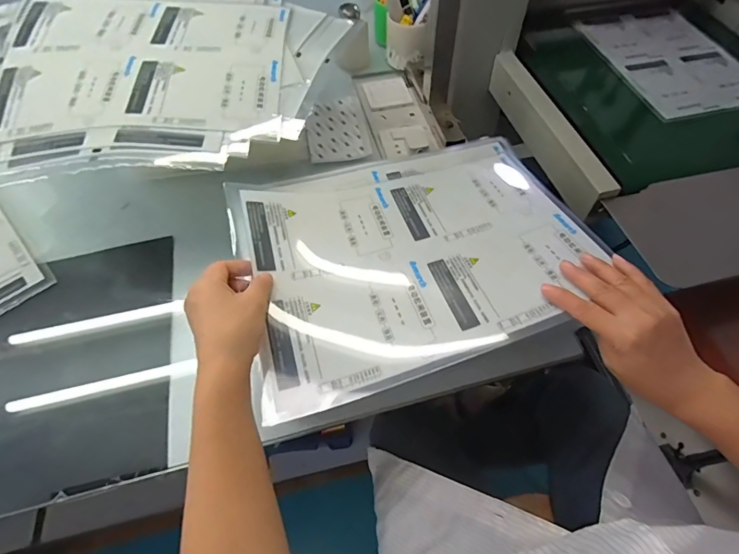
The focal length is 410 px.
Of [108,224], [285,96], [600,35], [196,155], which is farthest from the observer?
[600,35]

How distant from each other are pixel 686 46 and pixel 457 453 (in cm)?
104.1

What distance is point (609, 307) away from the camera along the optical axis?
0.356 m

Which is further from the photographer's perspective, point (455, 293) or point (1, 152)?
point (1, 152)

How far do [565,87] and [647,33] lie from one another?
0.627 meters

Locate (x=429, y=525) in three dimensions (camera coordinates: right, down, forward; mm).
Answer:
(72, 293, 468)

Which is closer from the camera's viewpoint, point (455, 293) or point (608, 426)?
point (455, 293)

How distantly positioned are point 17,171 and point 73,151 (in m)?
0.074

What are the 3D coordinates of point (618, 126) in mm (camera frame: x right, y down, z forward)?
(965, -579, 1516)

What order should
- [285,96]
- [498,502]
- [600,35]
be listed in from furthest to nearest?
[600,35] → [285,96] → [498,502]

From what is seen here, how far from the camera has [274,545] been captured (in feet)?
0.990

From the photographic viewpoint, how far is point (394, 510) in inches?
19.98

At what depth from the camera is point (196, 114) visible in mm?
530

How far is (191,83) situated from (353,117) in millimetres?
309

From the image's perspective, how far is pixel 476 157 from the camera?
1.874 ft

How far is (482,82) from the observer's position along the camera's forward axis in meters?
0.842

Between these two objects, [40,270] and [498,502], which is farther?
[40,270]

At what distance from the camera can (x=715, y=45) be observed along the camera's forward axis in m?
0.892

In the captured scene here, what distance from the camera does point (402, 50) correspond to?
0.837m

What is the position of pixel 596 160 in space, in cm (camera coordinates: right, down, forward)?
(38.1, -19.4, 65.7)

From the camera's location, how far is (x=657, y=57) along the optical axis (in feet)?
2.858

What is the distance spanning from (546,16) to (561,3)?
0.046 meters

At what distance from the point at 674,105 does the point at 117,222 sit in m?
1.044
